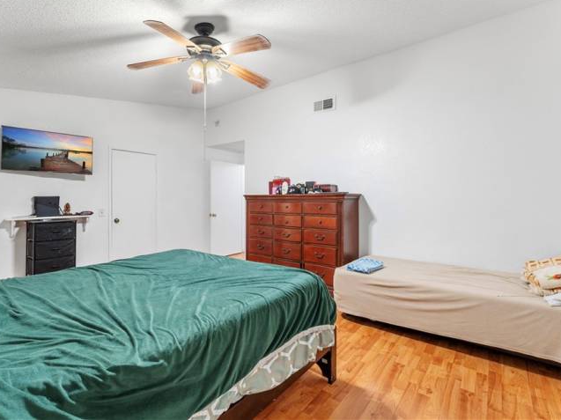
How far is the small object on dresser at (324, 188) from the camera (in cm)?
372.3
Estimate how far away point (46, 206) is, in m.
3.93
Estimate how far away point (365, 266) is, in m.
2.96
